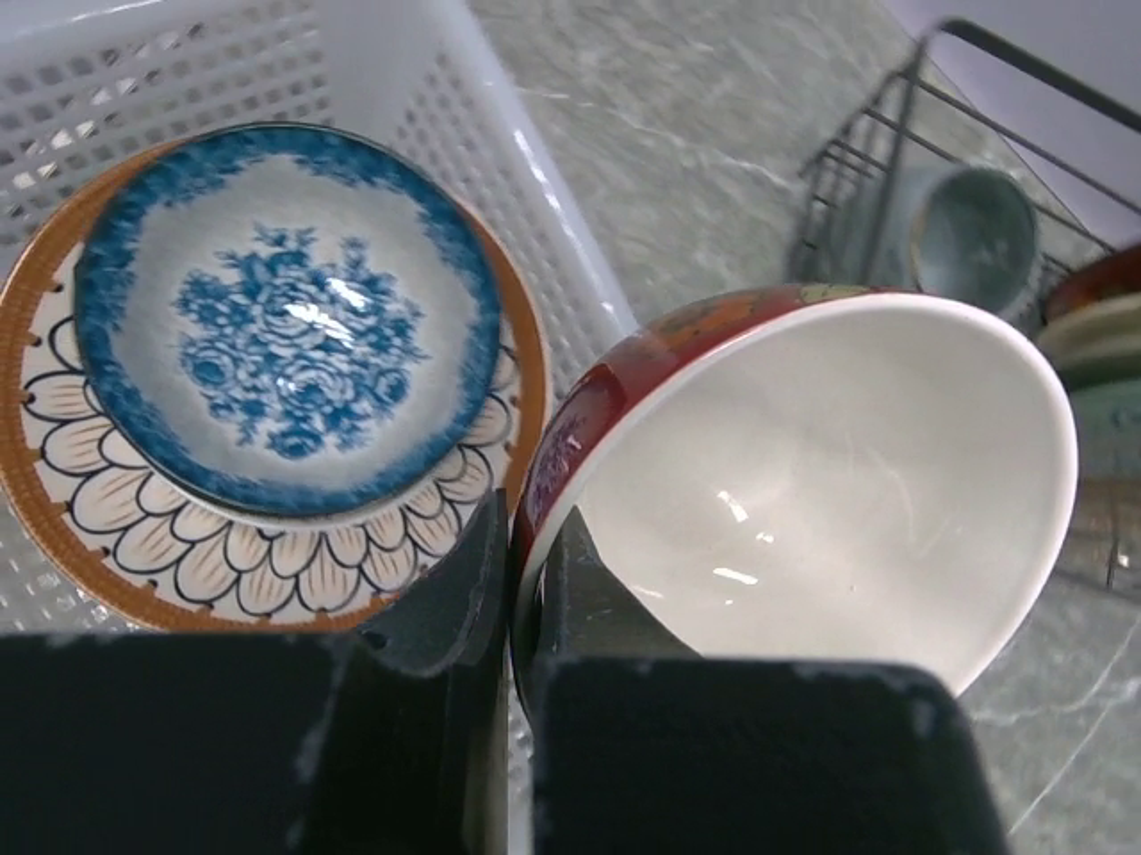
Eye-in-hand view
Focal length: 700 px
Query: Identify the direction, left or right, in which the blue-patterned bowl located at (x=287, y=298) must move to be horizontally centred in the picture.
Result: right
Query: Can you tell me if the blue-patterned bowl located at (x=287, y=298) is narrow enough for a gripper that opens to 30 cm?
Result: yes
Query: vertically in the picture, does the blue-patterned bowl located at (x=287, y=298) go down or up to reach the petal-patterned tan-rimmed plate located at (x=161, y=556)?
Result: down
